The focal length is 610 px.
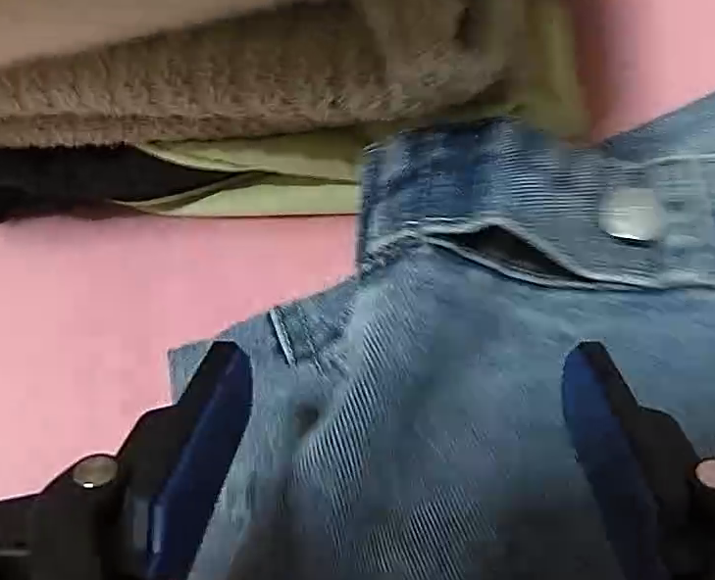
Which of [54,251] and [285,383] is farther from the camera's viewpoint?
[54,251]

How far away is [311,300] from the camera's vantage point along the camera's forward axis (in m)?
0.151

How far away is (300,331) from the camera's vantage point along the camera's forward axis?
0.148 metres

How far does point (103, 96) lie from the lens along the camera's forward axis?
0.152 meters

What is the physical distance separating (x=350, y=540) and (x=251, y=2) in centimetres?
11.6

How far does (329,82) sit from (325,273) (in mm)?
57

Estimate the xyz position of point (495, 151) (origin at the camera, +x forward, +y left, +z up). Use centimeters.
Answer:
(13.5, -3.2, 3.2)

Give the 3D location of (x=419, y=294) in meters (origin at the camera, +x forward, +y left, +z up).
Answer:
(0.132, -0.013, -0.001)

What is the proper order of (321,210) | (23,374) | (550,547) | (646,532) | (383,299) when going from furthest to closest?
(23,374) > (321,210) > (383,299) > (550,547) > (646,532)

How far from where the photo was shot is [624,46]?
0.524ft

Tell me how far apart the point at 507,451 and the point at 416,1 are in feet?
0.321

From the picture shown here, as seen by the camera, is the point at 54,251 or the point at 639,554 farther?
the point at 54,251

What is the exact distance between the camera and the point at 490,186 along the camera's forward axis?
5.20 inches

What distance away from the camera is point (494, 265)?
135mm

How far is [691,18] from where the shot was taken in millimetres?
155

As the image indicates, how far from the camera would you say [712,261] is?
126mm

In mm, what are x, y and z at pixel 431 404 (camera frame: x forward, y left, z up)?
(127, -15, -25)

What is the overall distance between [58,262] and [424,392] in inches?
6.13

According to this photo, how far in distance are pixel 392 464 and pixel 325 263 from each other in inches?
2.57

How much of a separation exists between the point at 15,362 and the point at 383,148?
0.522 feet

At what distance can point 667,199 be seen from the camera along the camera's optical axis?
0.440 feet

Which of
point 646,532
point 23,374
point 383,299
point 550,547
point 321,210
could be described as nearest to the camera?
point 646,532

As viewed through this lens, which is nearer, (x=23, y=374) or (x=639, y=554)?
(x=639, y=554)
